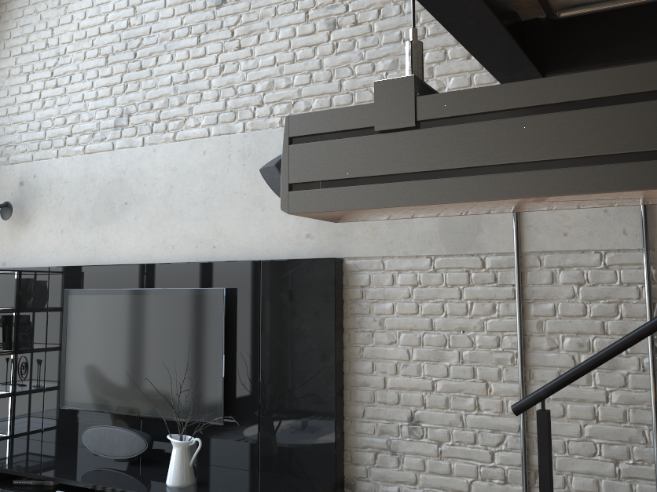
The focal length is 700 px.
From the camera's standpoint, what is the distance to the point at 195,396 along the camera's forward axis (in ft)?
13.3

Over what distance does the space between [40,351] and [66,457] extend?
858 mm

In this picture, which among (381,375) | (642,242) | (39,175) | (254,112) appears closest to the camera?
(642,242)

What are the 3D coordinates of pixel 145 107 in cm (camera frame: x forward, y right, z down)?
(460, -122, -93)

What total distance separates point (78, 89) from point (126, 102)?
48 centimetres

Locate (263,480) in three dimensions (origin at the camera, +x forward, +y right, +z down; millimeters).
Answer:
(3725, -341, 1234)

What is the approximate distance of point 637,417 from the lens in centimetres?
309

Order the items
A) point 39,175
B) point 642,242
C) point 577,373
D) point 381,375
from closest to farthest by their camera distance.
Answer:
point 577,373
point 642,242
point 381,375
point 39,175

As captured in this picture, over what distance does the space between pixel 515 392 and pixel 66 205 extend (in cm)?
330

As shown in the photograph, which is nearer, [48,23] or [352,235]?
[352,235]

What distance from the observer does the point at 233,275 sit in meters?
4.06

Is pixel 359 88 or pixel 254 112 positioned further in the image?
pixel 254 112

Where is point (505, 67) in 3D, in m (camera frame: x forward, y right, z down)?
(2.22, 0.57, -0.58)

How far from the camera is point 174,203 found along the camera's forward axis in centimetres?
443

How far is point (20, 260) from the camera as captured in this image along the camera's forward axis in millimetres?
5095

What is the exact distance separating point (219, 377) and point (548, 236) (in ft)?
6.45

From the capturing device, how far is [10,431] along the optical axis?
16.0ft

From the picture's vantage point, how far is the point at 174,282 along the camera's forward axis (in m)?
4.27

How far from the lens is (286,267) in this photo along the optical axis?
3893mm

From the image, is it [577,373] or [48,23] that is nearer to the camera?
[577,373]

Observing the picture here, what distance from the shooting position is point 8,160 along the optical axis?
207 inches

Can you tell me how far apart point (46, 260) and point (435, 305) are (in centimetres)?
292

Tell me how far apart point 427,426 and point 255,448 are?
3.29 ft
